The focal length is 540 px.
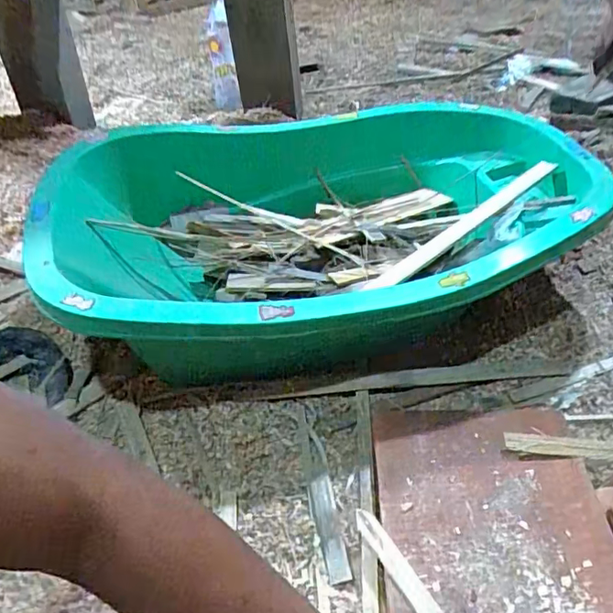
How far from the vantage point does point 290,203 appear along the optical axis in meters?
0.848

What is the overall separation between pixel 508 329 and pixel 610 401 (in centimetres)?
14.0

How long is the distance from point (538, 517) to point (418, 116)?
582 mm

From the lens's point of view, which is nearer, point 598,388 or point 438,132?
point 598,388

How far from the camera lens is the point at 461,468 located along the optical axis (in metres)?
0.527

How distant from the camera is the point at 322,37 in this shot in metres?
1.910

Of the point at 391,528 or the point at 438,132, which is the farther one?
the point at 438,132

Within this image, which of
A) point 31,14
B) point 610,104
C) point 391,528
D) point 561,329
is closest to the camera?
point 391,528

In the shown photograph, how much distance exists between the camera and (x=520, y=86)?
1429 mm

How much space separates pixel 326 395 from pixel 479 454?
0.179 metres

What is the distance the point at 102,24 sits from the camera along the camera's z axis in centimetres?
188.8

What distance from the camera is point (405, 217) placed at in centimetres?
74.4

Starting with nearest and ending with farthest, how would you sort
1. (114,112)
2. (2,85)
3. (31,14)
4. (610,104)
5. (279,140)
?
(279,140)
(31,14)
(610,104)
(114,112)
(2,85)

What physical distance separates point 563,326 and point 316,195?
1.305 ft

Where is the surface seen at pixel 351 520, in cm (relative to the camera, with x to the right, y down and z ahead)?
(4.3, 20.4, 51.6)

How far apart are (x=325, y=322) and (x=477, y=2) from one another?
2338mm

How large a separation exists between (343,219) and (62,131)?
0.680m

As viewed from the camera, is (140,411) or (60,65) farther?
(60,65)

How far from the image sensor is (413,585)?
0.446 m

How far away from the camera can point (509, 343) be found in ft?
2.202

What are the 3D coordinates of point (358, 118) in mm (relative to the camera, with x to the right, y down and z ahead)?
(79, -284, 815)

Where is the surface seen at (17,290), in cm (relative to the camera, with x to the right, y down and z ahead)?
(-41.9, -2.3, 79.2)

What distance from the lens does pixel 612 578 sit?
17.64 inches
